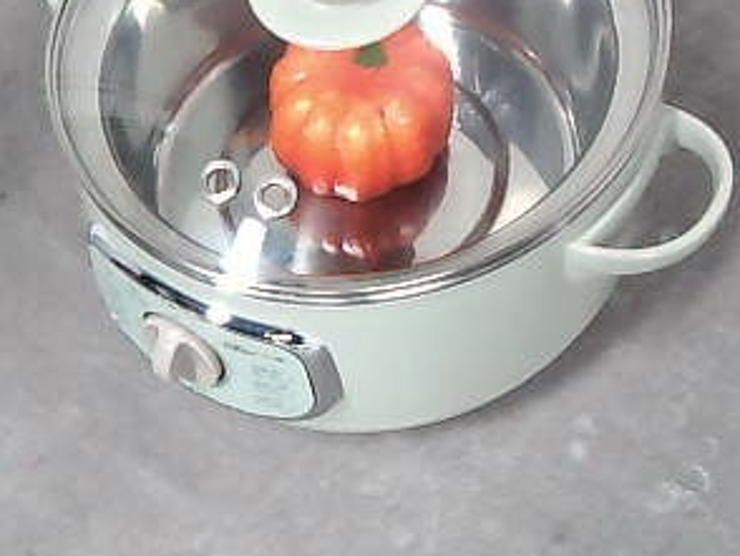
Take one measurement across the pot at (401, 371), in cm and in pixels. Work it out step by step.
Physical size ≈ 23.2 cm
Edge pixels: (87, 215), (671, 8)
Size in pixels = √((671 − 87)² + (215 − 8)²) = 620 px
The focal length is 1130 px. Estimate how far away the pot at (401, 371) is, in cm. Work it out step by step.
Depth = focal length × physical size / size in pixels = 1130 × 23.2 / 620 = 42.3 cm
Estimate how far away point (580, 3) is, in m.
0.462
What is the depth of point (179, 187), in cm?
54.0
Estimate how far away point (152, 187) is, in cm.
51.0
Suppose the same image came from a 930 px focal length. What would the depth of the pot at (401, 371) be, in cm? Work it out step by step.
Depth = focal length × physical size / size in pixels = 930 × 23.2 / 620 = 34.8 cm
